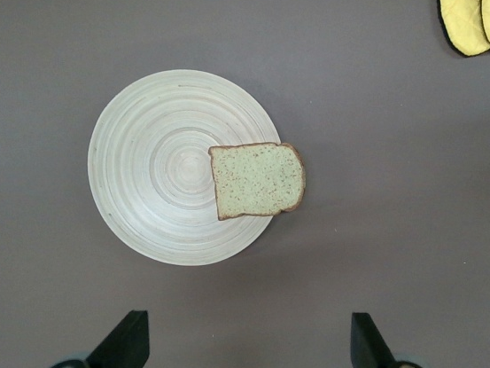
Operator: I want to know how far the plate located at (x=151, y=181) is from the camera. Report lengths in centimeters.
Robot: 55.0 centimeters.
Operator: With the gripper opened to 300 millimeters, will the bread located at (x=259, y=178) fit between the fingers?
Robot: Yes.
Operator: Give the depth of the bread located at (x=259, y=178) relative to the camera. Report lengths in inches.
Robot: 20.3 inches.
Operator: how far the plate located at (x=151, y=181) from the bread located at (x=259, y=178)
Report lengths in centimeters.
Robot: 17.9 centimeters.
